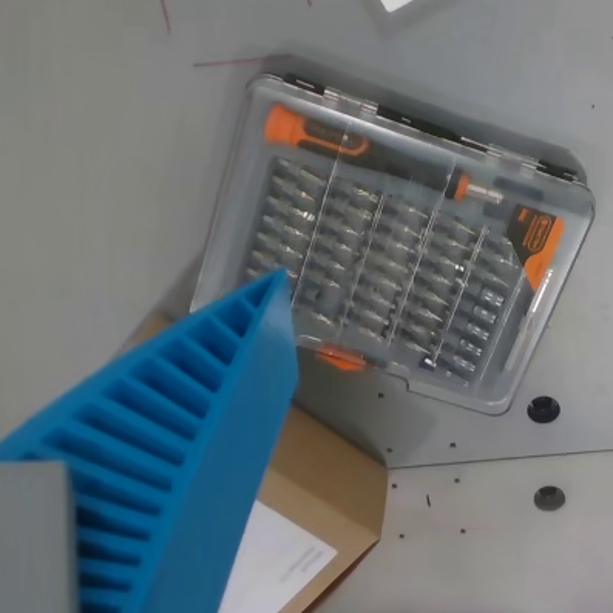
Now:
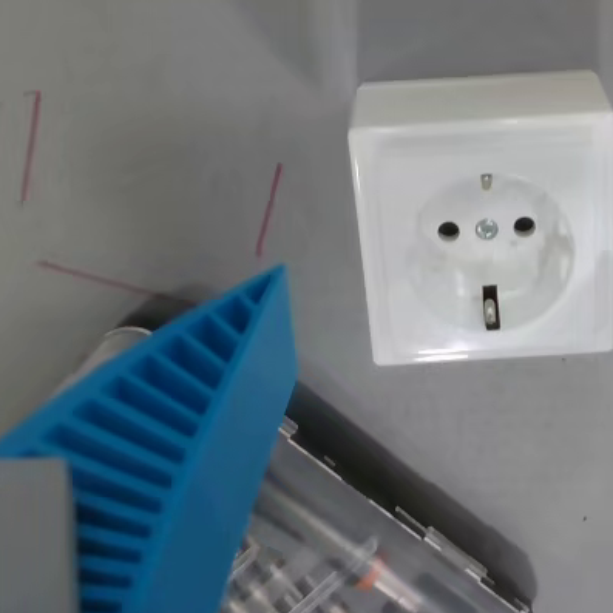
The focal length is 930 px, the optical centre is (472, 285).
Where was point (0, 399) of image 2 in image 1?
[206, 168]
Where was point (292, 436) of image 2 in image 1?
[377, 112]
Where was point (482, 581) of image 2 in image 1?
[537, 169]
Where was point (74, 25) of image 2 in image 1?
out of view
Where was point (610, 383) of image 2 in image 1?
out of view
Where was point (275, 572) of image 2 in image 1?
[408, 208]
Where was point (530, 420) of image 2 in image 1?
[525, 49]
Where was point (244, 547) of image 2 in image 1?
[379, 198]
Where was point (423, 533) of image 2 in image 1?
[486, 149]
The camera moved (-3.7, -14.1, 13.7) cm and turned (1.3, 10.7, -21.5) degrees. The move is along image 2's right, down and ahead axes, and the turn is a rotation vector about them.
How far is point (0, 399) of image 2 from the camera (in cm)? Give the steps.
Match in image 1: (206, 168)
Lens distortion: small
Corrected for the turn = (206, 168) rotated by (-1.3, -10.7, 21.5) degrees = (75, 53)
Disparity in y = 53 − 399 = -346 px
Pixels from centre = 53 − 285 = -232 px
Depth = (focal length × move down − pixels from centre × move ahead) ÷ disparity = (930 × (-14.1) − (-232) × 13.7) ÷ (-346) = (-13113 − (-3178.4)) ÷ (-346) = -9934.6 ÷ (-346) = 28.7 cm
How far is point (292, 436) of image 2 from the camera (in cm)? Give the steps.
Match in image 1: (377, 112)
Lens distortion: small
Corrected for the turn = (377, 112) rotated by (-1.3, -10.7, 21.5) degrees = (270, 72)
Disparity in y = 72 − 436 = -364 px
Pixels from centre = 72 − 285 = -213 px
Depth = (focal length × move down − pixels from centre × move ahead) ÷ disparity = (930 × (-14.1) − (-213) × 13.7) ÷ (-364) = (-13113 − (-2918.1)) ÷ (-364) = -10194.9 ÷ (-364) = 28.0 cm
